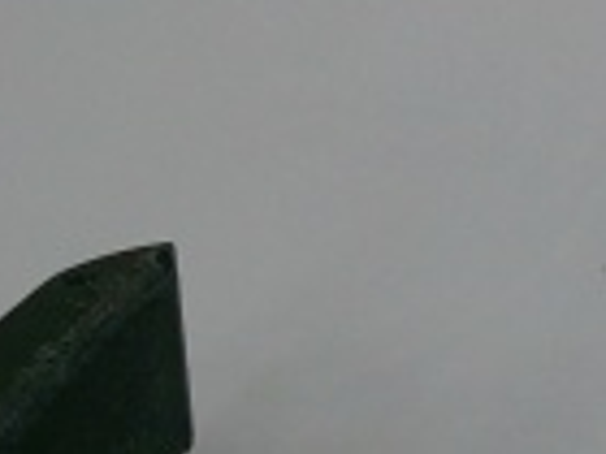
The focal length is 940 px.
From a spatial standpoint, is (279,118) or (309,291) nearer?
(309,291)

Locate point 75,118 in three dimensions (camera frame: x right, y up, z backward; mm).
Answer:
(-54, 27, -246)

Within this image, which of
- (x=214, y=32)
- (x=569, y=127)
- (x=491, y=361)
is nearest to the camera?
(x=491, y=361)

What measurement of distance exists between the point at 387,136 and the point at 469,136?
0.021 metres

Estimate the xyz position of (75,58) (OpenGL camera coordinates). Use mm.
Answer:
(-58, 45, -264)

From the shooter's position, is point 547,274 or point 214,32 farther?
point 214,32

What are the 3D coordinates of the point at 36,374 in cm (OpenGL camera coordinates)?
(-1.9, -1.1, -7.5)

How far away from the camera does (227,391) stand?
0.618ft

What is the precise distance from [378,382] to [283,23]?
0.126m

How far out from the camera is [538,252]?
0.694ft

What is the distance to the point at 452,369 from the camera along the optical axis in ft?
0.622

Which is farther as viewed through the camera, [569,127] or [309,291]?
[569,127]

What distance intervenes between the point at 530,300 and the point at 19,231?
0.112 m

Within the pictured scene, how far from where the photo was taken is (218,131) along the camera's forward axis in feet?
0.794

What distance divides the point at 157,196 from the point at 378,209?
1.99 inches

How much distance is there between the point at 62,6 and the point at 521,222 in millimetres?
146

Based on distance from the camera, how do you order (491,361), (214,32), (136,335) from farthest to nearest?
1. (214,32)
2. (491,361)
3. (136,335)

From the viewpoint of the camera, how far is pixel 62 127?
0.802 feet

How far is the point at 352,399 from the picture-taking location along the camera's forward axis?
7.31 inches

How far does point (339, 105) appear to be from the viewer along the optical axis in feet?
0.817

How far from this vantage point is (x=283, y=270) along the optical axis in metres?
0.210

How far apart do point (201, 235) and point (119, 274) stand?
0.128 m

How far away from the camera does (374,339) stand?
19.6 centimetres
